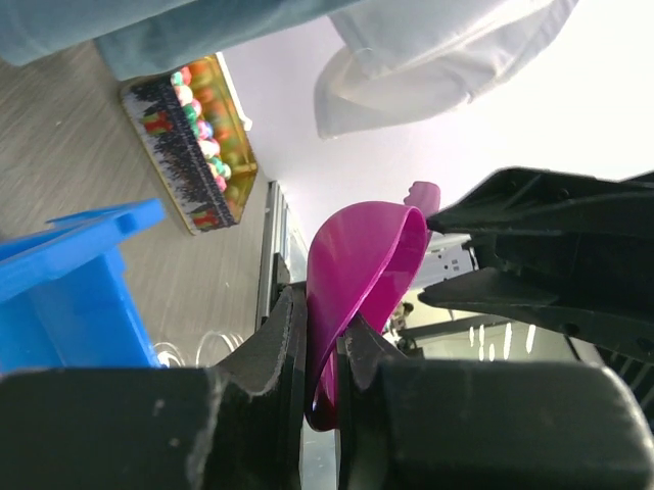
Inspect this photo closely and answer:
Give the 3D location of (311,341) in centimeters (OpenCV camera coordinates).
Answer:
(-0.5, 2.6, 11.2)

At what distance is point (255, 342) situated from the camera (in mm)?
92

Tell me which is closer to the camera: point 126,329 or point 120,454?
point 120,454

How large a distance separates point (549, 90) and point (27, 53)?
2.656ft

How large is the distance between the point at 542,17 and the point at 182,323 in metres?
0.420

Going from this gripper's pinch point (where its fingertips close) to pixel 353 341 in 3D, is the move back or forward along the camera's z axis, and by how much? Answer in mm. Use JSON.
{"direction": "back", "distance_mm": 57}

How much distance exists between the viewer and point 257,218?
0.719 metres

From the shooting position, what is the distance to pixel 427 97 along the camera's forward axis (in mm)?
350

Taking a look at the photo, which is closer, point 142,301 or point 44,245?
point 44,245

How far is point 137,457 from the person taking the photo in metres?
0.029

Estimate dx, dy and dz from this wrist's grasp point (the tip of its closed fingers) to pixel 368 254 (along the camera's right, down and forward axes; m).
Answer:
(0.016, -0.016, -0.024)

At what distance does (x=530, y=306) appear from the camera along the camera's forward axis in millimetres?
213

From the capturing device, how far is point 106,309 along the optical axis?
0.237 meters

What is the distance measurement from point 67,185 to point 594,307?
0.346 m

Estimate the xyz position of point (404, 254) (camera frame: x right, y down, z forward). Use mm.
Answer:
(38, 4, 200)

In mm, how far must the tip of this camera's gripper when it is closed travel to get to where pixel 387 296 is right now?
53

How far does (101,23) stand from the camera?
0.212 m

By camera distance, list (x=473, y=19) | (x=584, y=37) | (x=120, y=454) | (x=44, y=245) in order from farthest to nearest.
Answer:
(x=584, y=37) → (x=473, y=19) → (x=44, y=245) → (x=120, y=454)

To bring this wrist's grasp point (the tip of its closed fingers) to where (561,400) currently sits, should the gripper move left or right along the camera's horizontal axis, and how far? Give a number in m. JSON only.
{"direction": "right", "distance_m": 0.022}

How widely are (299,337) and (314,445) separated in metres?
0.731

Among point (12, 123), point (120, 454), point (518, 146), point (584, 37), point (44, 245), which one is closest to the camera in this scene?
point (120, 454)

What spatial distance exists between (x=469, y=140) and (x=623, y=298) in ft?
2.245

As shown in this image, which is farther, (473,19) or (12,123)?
(473,19)

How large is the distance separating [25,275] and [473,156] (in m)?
0.874

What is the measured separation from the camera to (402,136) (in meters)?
0.832

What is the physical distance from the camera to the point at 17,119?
0.840 ft

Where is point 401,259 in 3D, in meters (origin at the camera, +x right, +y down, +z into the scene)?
(0.036, 0.006, 0.200)
